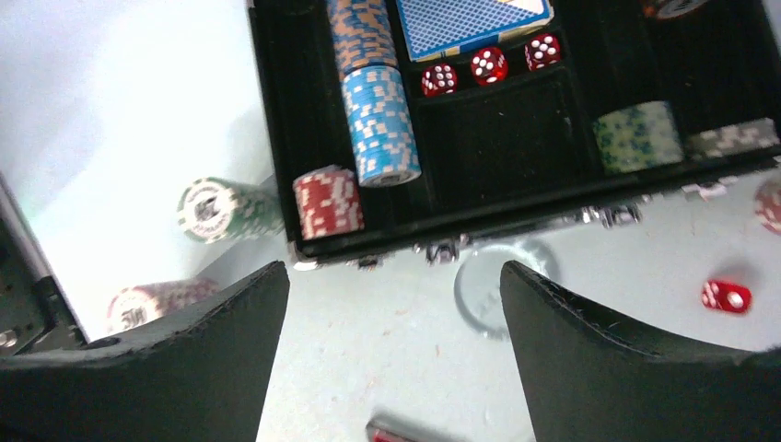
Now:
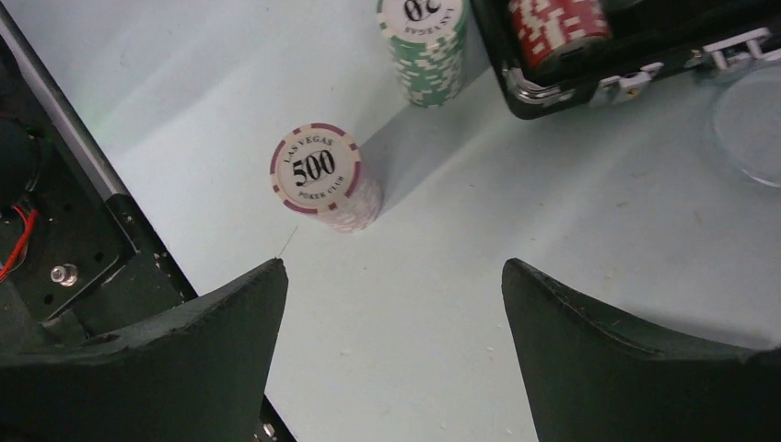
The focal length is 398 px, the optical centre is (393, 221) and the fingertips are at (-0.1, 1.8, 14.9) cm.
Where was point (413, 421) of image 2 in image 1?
out of view
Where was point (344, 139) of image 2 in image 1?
[153, 301]
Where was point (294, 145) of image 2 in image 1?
[124, 299]
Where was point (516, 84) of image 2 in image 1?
[293, 254]
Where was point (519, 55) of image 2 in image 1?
[297, 234]
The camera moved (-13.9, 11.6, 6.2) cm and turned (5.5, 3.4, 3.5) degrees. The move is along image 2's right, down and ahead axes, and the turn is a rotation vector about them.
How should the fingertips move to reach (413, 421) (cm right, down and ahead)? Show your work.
Match in image 1: out of view, so can't triangulate
Depth by eye ≈ 21.1 cm
Right of the camera = (x − centre x) × depth ÷ focal length = (413 − 393) × 21.1 ÷ 398 = 1.1 cm
Down from the camera = (y − centre y) × depth ÷ focal length = (421 − 221) × 21.1 ÷ 398 = 10.6 cm
Offset = (right, down, depth) − fingertips = (1.1, 10.6, 21.1) − (-0.1, 1.8, 14.9) = (1.2, 8.8, 6.2) cm
Between the fingers? no
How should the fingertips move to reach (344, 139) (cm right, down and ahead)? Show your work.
Match in image 1: (153, 301)
Lens distortion: small
Corrected for the turn = (153, 301) rotated by (-5.5, -3.4, -3.5) degrees = (119, 362)
Disparity in x = 119 − 344 = -225 px
Pixels from centre = 119 − 393 = -274 px
Depth = (focal length × move right − pixels from centre × move ahead) ÷ disparity = (398 × (-13.9) − (-274) × 6.2) ÷ (-225) = (-5532.2 − (-1698.8)) ÷ (-225) = -3833.4 ÷ (-225) = 17.0 cm
Right of the camera = (x − centre x) × depth ÷ focal length = (344 − 393) × 17.0 ÷ 398 = -2.1 cm
Down from the camera = (y − centre y) × depth ÷ focal length = (139 − 221) × 17.0 ÷ 398 = -3.5 cm
Offset = (right, down, depth) − fingertips = (-2.1, -3.5, 17.0) − (-0.1, 1.8, 14.9) = (-2.0, -5.3, 2.1) cm
Between the fingers? no
